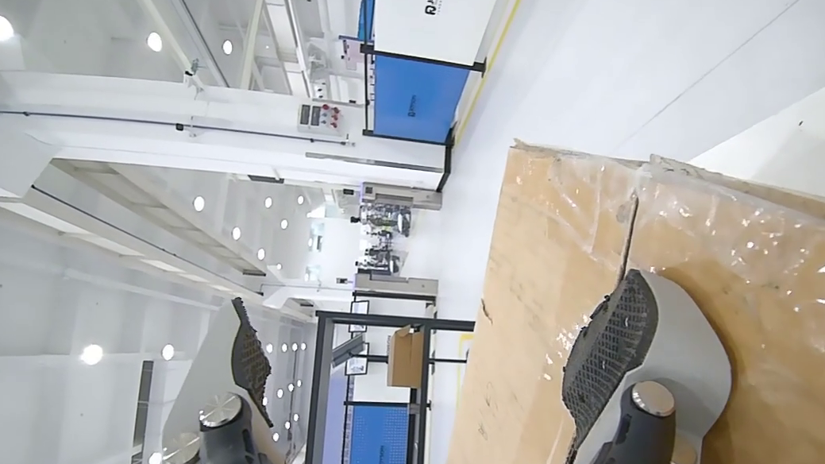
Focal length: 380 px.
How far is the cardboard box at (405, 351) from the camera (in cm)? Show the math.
True size ≈ 22.8 cm
Edges: (404, 386), (406, 327)
Apparent size = √((406 - 404)² + (386 - 327)²) = 59 px
Distance = focal length × true size / apparent size = 380 × 22.8 / 59 = 146.8 cm
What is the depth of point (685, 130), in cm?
112.0
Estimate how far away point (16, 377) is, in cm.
334.1
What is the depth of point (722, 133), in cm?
98.5
